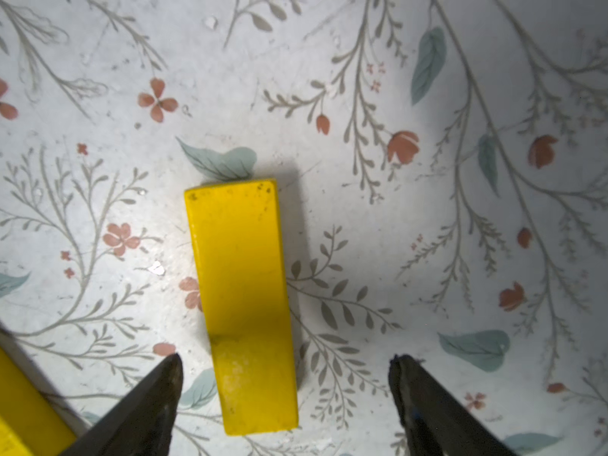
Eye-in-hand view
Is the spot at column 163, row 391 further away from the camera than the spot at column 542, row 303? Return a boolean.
false

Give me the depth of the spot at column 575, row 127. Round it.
Seen from the camera, the spot at column 575, row 127 lies at a depth of 10 cm.

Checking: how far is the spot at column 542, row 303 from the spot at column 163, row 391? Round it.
distance from the spot at column 542, row 303 to the spot at column 163, row 391 is roughly 15 cm

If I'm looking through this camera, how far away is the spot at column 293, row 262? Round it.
The z-distance from the camera to the spot at column 293, row 262 is 10 cm.

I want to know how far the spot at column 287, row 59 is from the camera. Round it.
Looking through the camera, the spot at column 287, row 59 is about 8 cm away.

